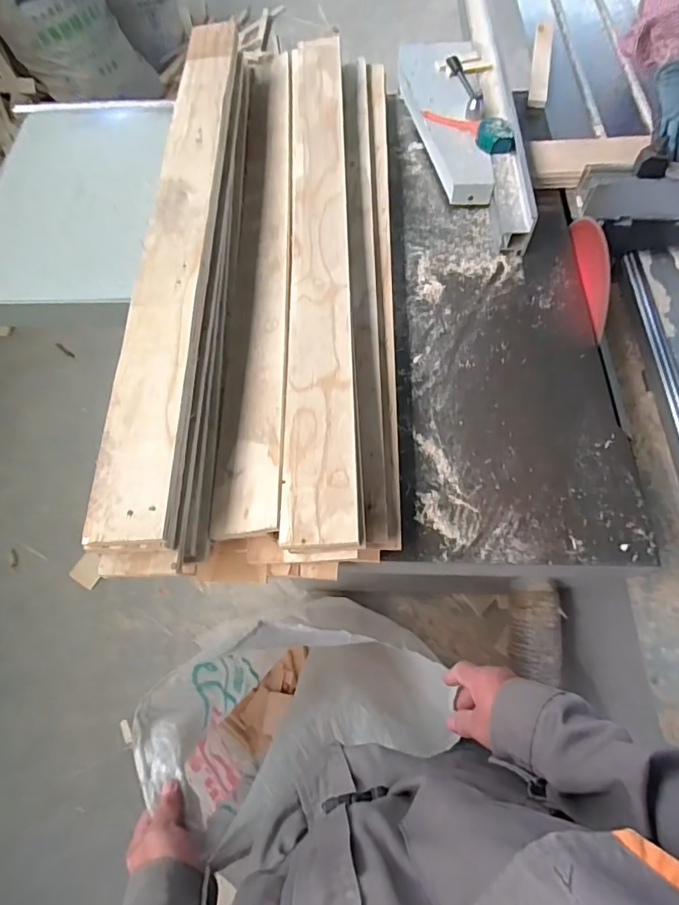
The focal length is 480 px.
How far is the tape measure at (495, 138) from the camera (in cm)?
91.3
